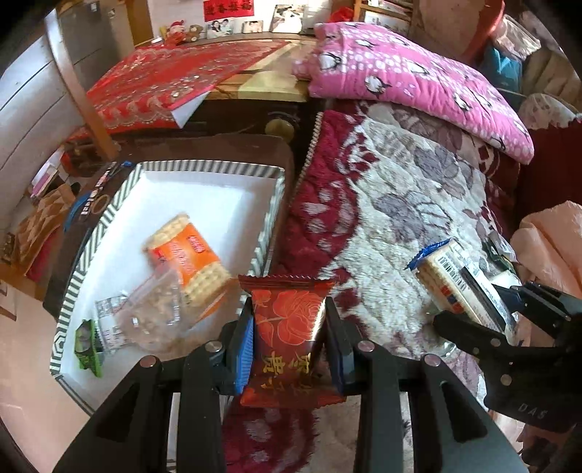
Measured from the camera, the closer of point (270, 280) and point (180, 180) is point (270, 280).
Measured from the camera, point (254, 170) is 9.9 inches away.
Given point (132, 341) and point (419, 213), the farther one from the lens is point (419, 213).
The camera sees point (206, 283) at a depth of 7.5 inches.
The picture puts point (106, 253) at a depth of 8.9 inches.
